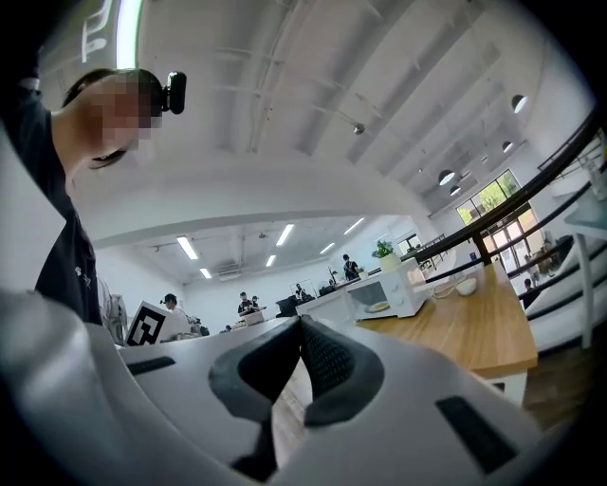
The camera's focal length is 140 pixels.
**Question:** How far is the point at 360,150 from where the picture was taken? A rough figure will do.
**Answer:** 2.9 m.

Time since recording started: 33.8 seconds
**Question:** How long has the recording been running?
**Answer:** The recording has been running for 33.8 seconds.

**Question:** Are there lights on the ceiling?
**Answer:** Yes, there are several lights on the ceiling.

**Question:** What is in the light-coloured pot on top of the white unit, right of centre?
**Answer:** It is a green leafy plant.

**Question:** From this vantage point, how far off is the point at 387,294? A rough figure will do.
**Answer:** 0.7 m.

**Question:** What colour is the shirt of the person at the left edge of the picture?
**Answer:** Black or very dark

